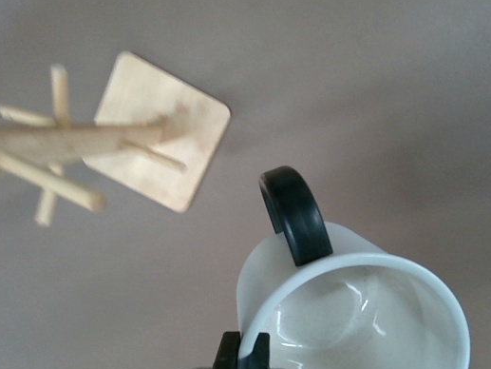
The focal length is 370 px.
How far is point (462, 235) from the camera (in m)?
0.519
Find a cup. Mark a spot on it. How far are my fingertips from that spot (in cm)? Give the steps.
Where the fingertips would meet: pixel (244, 366), depth ≈ 16.4 cm
Cup: pixel (354, 315), depth ≈ 21.7 cm
Ahead = object depth - fingertip depth = 21.7 - 16.4 = 5.3 cm
Right of the fingertips ≈ 6.1 cm
Down from the fingertips ≈ -1.0 cm
Distance = √(ahead² + right² + down²) = √(5.3² + 6.1² + (-1.0)²) = 8.1 cm
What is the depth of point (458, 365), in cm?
16.0
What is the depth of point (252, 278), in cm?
17.6
